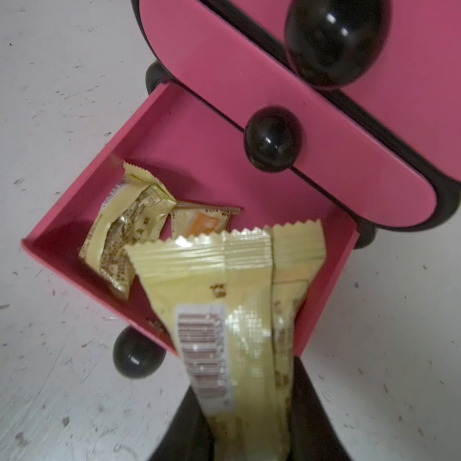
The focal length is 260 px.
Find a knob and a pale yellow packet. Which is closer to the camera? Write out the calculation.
Knob: pixel (334, 33), depth ~ 7.4 cm
Pale yellow packet: pixel (140, 202), depth ~ 16.5 cm
Depths: 7.4 < 16.5
Closer: knob
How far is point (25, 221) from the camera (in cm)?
18.6
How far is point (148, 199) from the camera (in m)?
0.17
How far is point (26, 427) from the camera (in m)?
0.16
